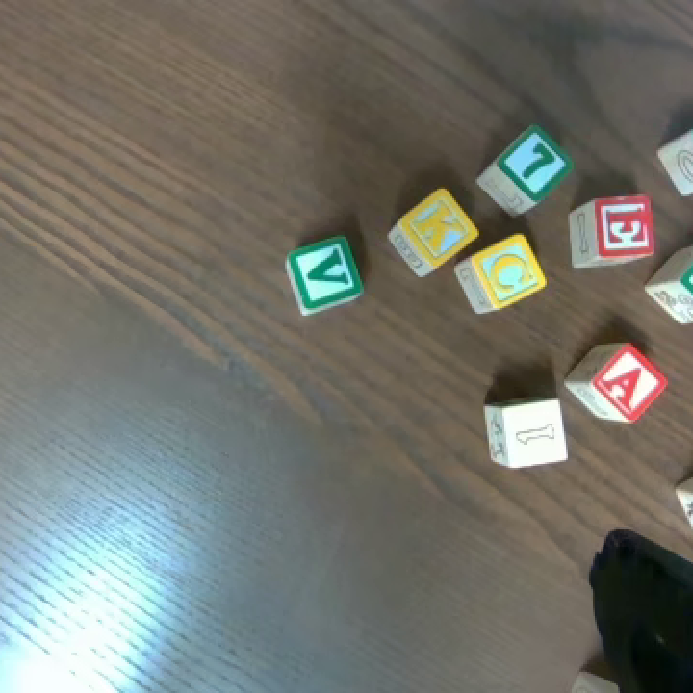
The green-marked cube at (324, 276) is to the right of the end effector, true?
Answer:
yes
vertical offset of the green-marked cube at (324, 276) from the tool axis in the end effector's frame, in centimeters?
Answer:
3.1 centimeters down
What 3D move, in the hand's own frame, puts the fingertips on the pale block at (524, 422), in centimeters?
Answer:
11.6 centimeters right; 9.5 centimeters down; 18.8 centimeters forward
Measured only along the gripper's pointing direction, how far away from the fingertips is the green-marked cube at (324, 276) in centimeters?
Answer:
about 21.9 centimeters
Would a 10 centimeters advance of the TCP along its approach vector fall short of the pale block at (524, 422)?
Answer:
yes
